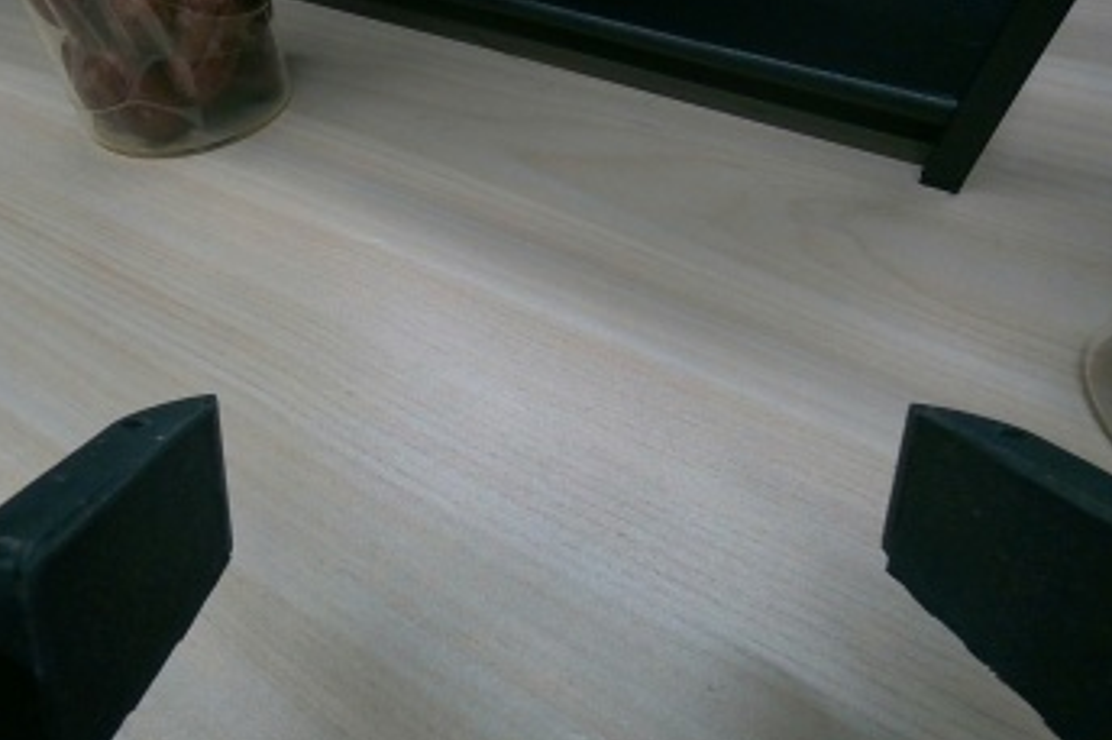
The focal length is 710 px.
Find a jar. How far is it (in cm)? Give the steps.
Position in the image: (166, 53)
Opposite edges: (66, 71), (282, 71)
Span in pixels = 282 - 66 = 216 px
Actual span ~ 5.8 cm
Depth = focal length * actual span / span in pixels = 710 * 5.8 / 216 = 19.1 cm
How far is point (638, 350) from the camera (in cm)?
15.3
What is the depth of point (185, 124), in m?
0.199
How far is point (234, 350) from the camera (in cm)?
15.6
